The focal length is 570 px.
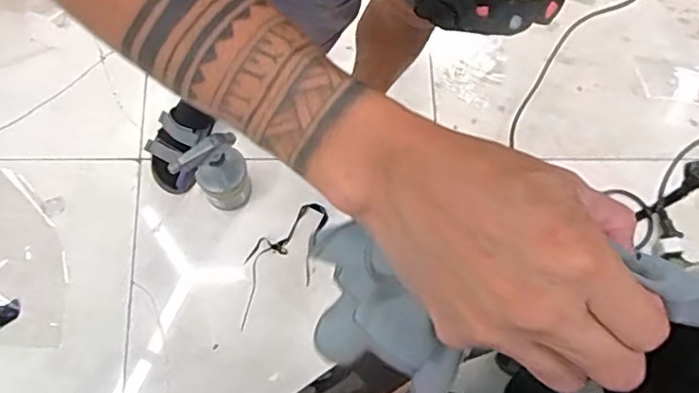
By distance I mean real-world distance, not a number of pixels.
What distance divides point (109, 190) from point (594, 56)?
1.074 meters

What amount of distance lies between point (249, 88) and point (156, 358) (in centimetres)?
92.7

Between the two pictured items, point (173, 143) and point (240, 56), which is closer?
point (240, 56)

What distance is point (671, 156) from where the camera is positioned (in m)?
1.261

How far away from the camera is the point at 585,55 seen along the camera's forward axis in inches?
51.24

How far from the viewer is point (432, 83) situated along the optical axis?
4.054 feet

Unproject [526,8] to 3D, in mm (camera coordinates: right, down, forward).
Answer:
(136, -149, 466)

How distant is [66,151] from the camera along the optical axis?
111.9 centimetres

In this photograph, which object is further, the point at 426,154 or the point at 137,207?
the point at 137,207

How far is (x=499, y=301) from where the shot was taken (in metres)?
0.209

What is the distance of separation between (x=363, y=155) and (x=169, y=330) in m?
0.929

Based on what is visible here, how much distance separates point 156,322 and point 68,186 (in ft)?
1.106

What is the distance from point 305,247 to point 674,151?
0.782m

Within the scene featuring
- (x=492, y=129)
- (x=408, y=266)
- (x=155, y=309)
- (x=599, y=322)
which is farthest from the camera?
(x=492, y=129)

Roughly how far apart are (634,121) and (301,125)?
1.223 metres

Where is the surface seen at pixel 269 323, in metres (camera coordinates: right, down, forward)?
(-0.156, 0.239, 1.073)

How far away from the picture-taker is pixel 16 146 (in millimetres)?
1107

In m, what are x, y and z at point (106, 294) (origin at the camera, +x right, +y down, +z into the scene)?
(-0.485, 0.196, 1.078)

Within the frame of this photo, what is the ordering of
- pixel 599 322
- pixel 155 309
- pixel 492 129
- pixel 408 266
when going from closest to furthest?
pixel 599 322 → pixel 408 266 → pixel 155 309 → pixel 492 129

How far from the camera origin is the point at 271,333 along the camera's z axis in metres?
1.066

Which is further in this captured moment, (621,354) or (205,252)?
(205,252)

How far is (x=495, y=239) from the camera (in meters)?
0.208

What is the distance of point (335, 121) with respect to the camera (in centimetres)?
22.8
